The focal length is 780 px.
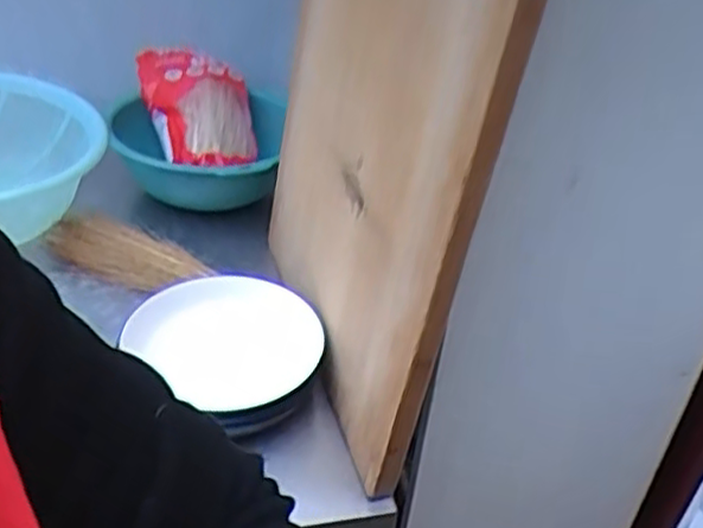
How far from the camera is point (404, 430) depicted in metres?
0.680

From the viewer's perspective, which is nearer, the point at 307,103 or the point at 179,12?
the point at 307,103

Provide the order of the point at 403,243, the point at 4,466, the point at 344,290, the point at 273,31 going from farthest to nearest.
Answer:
the point at 273,31 > the point at 344,290 > the point at 403,243 > the point at 4,466

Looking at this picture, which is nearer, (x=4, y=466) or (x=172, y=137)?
(x=4, y=466)

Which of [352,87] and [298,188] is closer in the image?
[352,87]

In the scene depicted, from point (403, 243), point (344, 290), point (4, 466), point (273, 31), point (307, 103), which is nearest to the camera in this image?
point (4, 466)

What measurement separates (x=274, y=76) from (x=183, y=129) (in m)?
0.157

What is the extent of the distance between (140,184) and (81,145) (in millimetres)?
105

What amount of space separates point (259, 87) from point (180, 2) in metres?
0.202

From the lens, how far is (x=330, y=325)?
0.819m

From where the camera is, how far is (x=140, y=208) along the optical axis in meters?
1.083

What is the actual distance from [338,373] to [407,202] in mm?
235

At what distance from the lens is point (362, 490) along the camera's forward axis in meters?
0.736

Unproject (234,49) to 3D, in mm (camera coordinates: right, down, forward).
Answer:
(-182, -333, 1205)

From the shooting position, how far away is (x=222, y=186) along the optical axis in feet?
3.319

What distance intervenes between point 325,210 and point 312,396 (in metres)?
0.207

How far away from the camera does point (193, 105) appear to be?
119.1 cm

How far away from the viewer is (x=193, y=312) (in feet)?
3.032

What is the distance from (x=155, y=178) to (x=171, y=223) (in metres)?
0.064

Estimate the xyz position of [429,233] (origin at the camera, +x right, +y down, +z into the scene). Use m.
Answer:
(0.061, -0.024, 0.610)

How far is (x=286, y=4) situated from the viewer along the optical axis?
1004 mm

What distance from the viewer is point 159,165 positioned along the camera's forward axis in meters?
1.052

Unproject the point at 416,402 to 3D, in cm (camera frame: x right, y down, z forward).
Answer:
(5.5, 11.8, 66.2)
